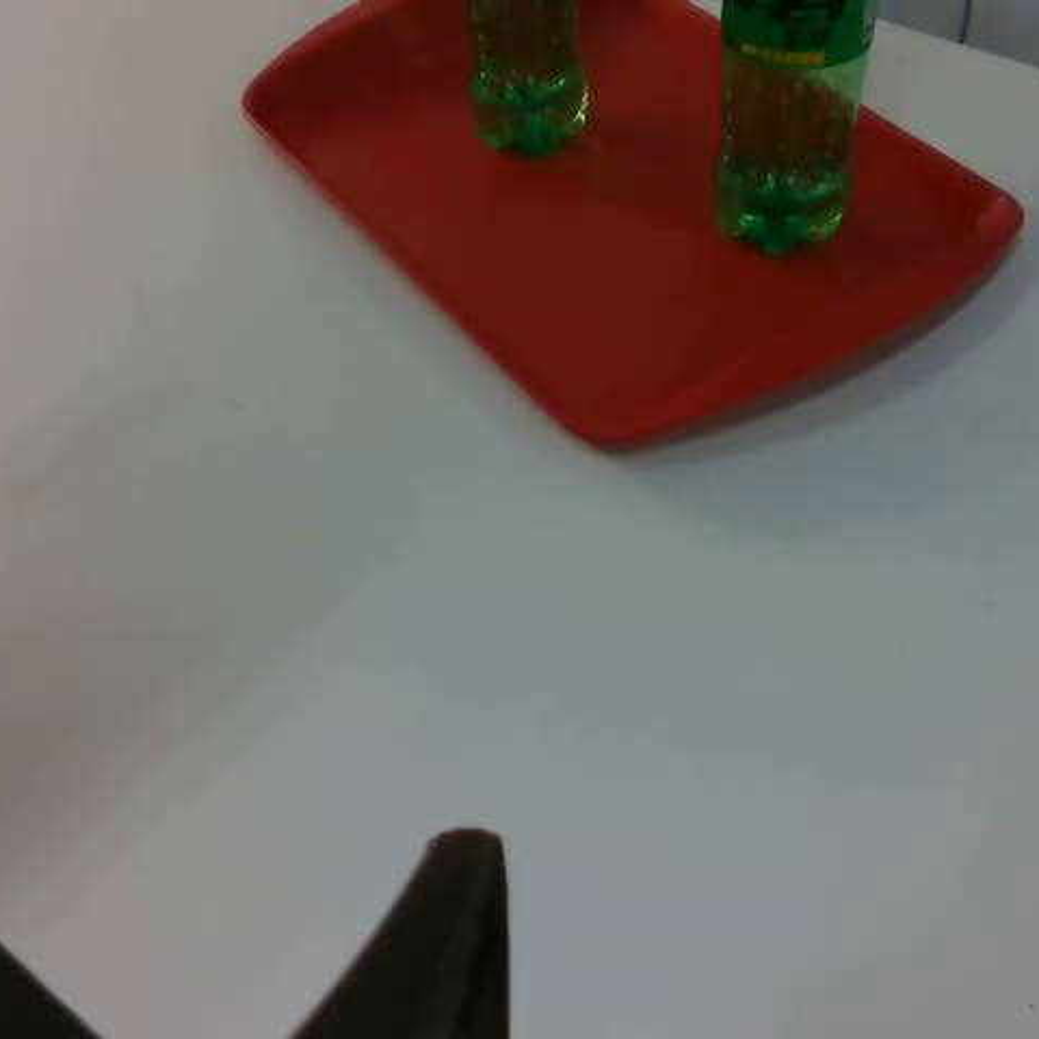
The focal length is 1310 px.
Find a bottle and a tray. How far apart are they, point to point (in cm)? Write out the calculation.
Bottle: at (793, 53), depth ≈ 55.2 cm
Tray: at (587, 269), depth ≈ 62.9 cm
Gap across the image ≈ 11.1 cm
Depth gap = 62.9 - 55.2 = 7.7 cm
Total distance = √(gap across the image² + depth gap²) = √(11.1² + 7.7²) = 13.5 cm
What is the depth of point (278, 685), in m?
0.481
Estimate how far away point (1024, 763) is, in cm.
44.5
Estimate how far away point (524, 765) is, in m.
0.453
